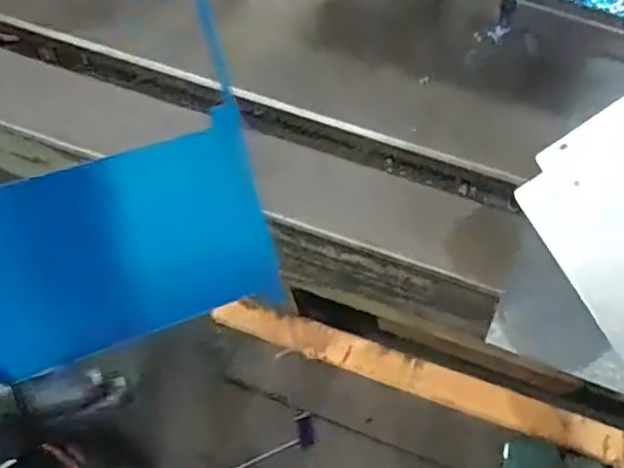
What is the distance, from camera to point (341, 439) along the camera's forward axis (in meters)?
1.25

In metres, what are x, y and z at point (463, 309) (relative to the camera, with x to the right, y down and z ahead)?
(0.126, 0.062, 0.548)

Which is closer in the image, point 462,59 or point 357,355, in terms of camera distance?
point 462,59

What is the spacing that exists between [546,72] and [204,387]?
1007 millimetres

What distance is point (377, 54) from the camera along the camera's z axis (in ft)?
1.85

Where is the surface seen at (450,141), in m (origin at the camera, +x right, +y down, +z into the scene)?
(0.113, -0.074, 0.549)

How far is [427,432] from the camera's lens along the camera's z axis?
1222 mm

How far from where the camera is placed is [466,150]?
549mm

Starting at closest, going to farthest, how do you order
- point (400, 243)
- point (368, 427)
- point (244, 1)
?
1. point (400, 243)
2. point (244, 1)
3. point (368, 427)

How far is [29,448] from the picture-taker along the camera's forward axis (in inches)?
11.64

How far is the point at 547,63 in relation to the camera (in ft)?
1.84

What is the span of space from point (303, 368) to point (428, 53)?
82.2cm

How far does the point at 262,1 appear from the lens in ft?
2.01

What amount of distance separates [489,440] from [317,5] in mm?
888

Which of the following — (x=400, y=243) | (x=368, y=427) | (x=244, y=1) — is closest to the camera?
(x=400, y=243)

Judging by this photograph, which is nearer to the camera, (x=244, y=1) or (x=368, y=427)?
(x=244, y=1)

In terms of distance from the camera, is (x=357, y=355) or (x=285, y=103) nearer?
(x=285, y=103)

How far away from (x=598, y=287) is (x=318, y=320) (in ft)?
3.29

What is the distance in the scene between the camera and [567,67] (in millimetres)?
558

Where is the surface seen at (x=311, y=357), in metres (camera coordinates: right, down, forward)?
(0.002, 0.234, 1.281)

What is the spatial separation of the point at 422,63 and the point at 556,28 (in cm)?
11.2

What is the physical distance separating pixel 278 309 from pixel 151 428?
336 mm

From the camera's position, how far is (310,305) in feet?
4.03
